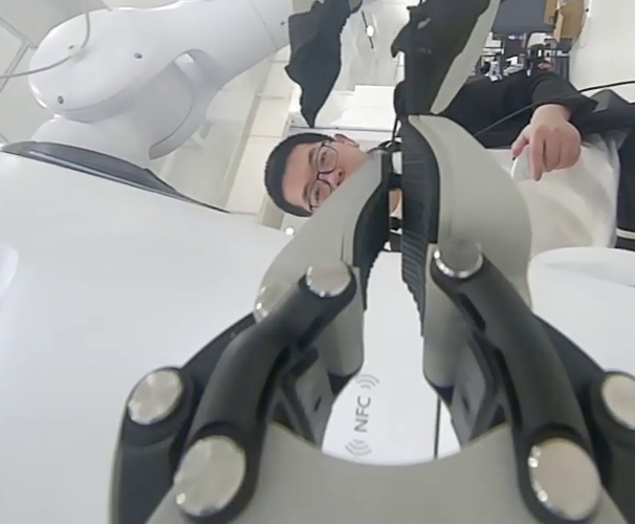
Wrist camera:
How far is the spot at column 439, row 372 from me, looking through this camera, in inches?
3.7 in.
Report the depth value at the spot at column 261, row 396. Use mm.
78 mm.
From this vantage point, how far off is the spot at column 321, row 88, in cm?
14.0 cm.
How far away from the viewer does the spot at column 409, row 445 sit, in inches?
10.8 in.
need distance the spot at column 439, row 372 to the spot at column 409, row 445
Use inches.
7.7 in.
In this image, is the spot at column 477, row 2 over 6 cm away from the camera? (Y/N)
Y.
